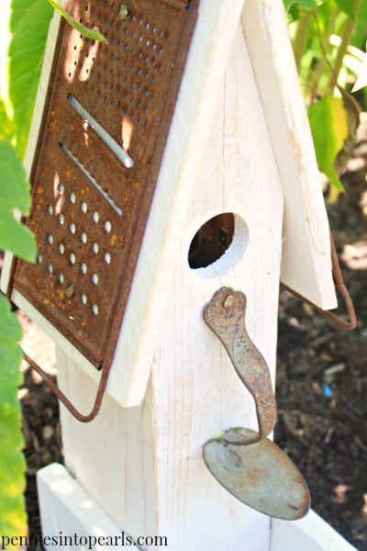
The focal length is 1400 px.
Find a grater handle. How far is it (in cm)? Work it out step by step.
Pixel: (65, 398)
Opposite edges: (23, 356), (100, 407)
Size in pixels = √((100 - 23)² + (407 - 356)²) = 92 px
Real size ≈ 5.2 cm
Depth = focal length · real size / size in pixels = 1400 · 5.2 / 92 = 79.1 cm
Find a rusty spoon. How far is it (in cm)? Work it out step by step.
Pixel: (247, 445)
Opposite edges: (223, 287), (271, 515)
Size in pixels = √((271 - 223)² + (515 - 287)²) = 233 px
Real size ≈ 13.4 cm
Depth = focal length · real size / size in pixels = 1400 · 13.4 / 233 = 80.5 cm
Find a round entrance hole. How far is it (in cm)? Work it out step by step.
Pixel: (218, 245)
Opposite edges: (195, 273), (240, 217)
Size in pixels = √((240 - 195)² + (273 - 217)²) = 72 px
Real size ≈ 4.2 cm
Depth = focal length · real size / size in pixels = 1400 · 4.2 / 72 = 81.7 cm
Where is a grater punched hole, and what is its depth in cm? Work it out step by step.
Pixel: (91, 181)
Opposite edges: (60, 142), (118, 215)
Size in pixels = √((118 - 60)² + (215 - 142)²) = 93 px
Real size ≈ 5.0 cm
Depth = focal length · real size / size in pixels = 1400 · 5.0 / 93 = 75.3 cm
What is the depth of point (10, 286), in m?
0.816
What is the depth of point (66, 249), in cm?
76.8
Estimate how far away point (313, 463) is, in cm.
107.2
